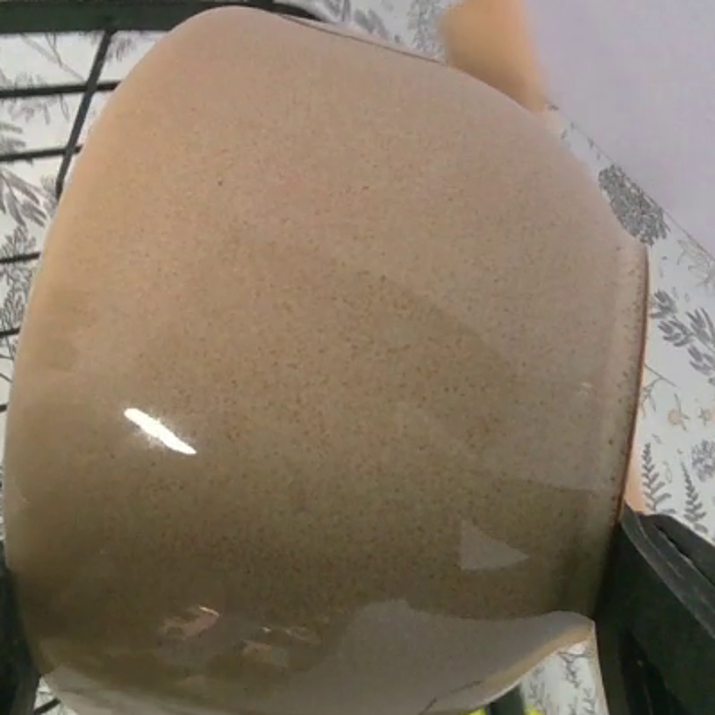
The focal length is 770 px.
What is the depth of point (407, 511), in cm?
8.1
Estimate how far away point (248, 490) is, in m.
0.078
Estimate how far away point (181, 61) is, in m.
0.091
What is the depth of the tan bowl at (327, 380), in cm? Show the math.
True size ≈ 6.8 cm
Edges: (21, 341), (628, 439)
Apparent size = √((628 - 21)² + (439 - 341)²) = 615 px
Distance from the camera = focal length × true size / apparent size = 770 × 6.8 / 615 = 8.5 cm
